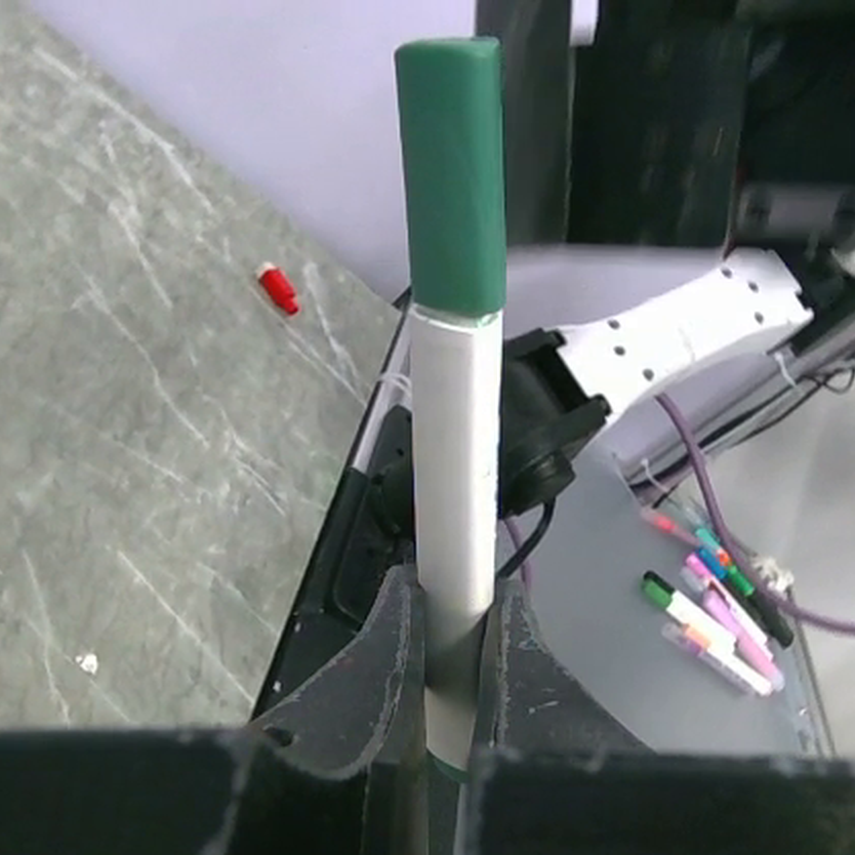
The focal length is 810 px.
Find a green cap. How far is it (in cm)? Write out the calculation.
Position in the image: (450, 80)
Opposite edges: (447, 39), (455, 312)
Size in the image = sqrt((455 - 447)^2 + (312 - 39)^2) = 273 px
Actual size: about 2.9 cm
Depth = focal length * actual size / size in the image = 810 * 2.9 / 273 = 8.6 cm
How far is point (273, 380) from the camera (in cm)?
51.4
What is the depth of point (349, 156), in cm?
66.0
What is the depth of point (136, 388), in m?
0.427
